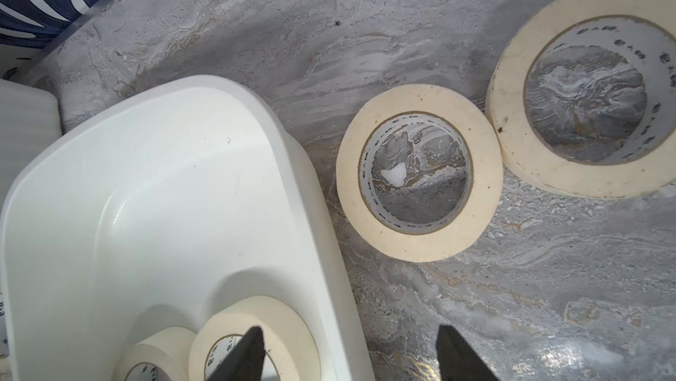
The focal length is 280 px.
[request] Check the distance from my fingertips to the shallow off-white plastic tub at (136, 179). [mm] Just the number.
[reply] 346
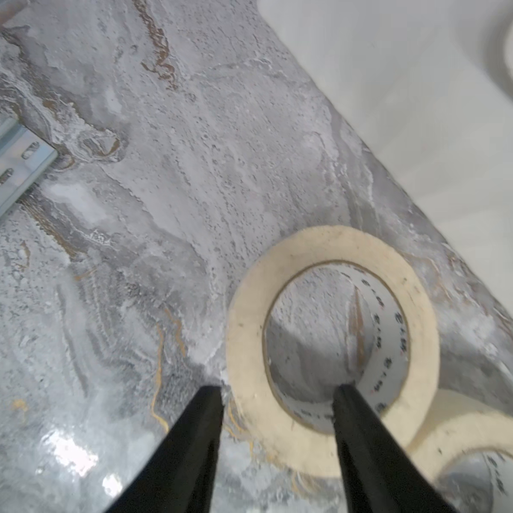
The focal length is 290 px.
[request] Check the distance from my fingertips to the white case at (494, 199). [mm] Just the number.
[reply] 141
